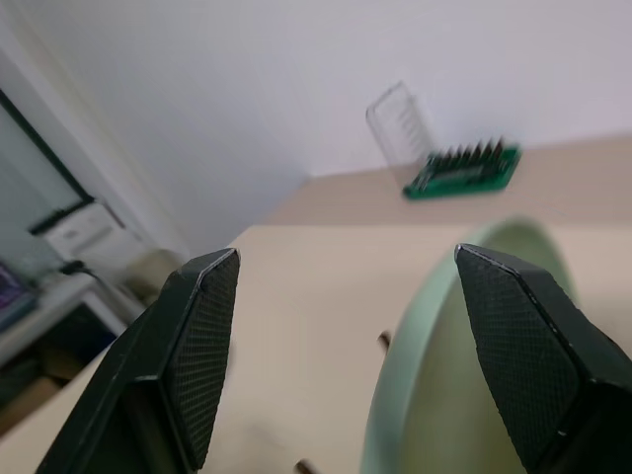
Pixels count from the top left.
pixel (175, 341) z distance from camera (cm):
6.1
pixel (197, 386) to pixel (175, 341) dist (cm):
1.3
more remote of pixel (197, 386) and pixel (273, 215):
pixel (273, 215)
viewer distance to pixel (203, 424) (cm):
7.1
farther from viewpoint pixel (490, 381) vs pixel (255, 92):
pixel (255, 92)
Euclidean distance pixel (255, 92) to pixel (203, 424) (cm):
85.1
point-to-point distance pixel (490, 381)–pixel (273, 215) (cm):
78.7
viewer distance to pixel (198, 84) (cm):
92.4
